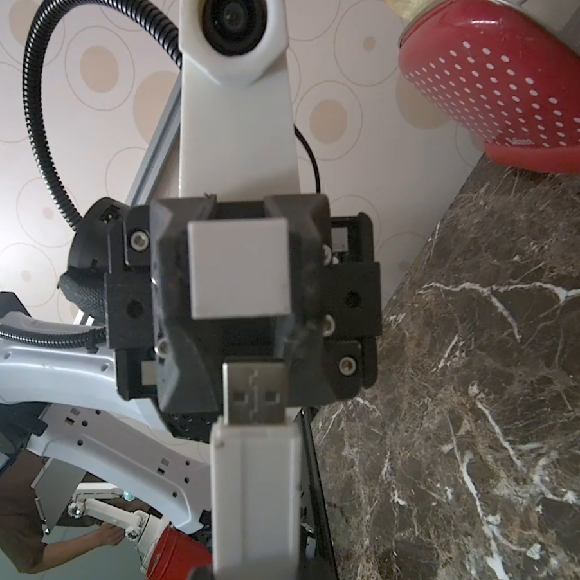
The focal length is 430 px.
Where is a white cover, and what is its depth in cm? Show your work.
Position in the image: (236, 267)
Opposite edges: (189, 270), (290, 266)
Apparent size = √((290 - 189)² + (270 - 266)²) = 101 px
Actual size ≈ 1.8 cm
Distance from the camera = focal length × actual size / apparent size = 430 × 1.8 / 101 = 7.7 cm
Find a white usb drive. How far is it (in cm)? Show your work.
Position in the image: (254, 496)
Opposite edges: (211, 492), (298, 492)
Apparent size = 298 - 211 = 87 px
Actual size ≈ 1.7 cm
Distance from the camera = focal length × actual size / apparent size = 430 × 1.7 / 87 = 8.4 cm
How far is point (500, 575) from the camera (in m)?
0.286
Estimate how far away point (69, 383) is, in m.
0.323
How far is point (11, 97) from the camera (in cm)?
65.9
